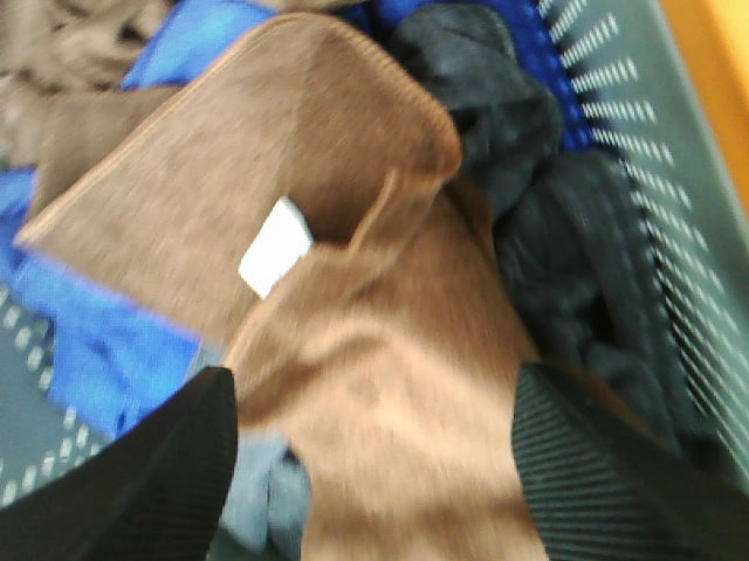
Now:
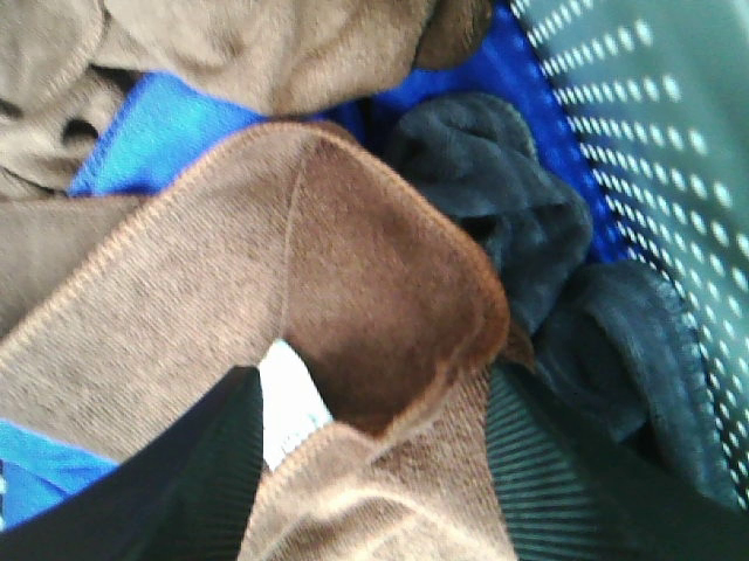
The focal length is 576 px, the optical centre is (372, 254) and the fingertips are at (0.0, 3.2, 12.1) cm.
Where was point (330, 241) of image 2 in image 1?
[328, 117]
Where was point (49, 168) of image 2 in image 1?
[107, 67]
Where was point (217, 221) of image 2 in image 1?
[237, 104]
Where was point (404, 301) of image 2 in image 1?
[383, 164]
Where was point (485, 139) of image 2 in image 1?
[468, 39]
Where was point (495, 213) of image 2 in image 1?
[476, 106]
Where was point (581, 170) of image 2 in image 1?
[557, 76]
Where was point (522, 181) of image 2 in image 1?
[498, 77]
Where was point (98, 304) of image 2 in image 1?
[137, 174]
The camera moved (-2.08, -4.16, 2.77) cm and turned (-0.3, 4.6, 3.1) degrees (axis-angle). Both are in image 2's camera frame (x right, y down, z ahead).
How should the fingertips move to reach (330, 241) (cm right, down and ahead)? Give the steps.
Match in image 1: (328, 117)
Lens distortion: small
Without the rotation = (328, 117) rotated by (0.3, -4.6, -3.1) degrees = (273, 116)
Disparity in y = 116 - 241 = -125 px
Pixels from centre = 116 - 254 = -138 px
Depth = (focal length * move down - pixels from centre * move ahead) / disparity = (576 * (-4.16) - (-138) * 2.77) / (-125) = (-2396.16 - (-382.26)) / (-125) = -2013.9 / (-125) = 16.1 cm
Right of the camera = (x - centre x) * depth / focal length = (330 - 372) * 16.1 / 576 = -1.2 cm
Down from the camera = (y - centre y) * depth / focal length = (241 - 254) * 16.1 / 576 = -0.4 cm
From the fingertips = (right, down, depth) - fingertips = (-1.2, -0.4, 16.1) - (0.0, 3.2, 12.1) = (-1.2, -3.6, 4.0) cm
Would closing now pinch that exact spot? no
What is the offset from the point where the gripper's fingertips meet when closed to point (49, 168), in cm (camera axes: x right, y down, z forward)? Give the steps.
Match in image 1: (107, 67)
Lens distortion: small
Without the rotation = (107, 67) rotated by (0.3, -4.6, -3.1) degrees = (38, 72)
Disparity in y = 72 - 168 = -96 px
Pixels from centre = 72 - 254 = -182 px
Depth = (focal length * move down - pixels from centre * move ahead) / disparity = (576 * (-4.16) - (-182) * 2.77) / (-96) = (-2396.16 - (-504.14)) / (-96) = -1892.02 / (-96) = 19.7 cm
Right of the camera: about -10.8 cm
Down from the camera: about -2.9 cm
From the fingertips = (right, down, depth) - fingertips = (-10.8, -2.9, 19.7) - (0.0, 3.2, 12.1) = (-10.8, -6.1, 7.6) cm
Would closing now pinch that exact spot? no
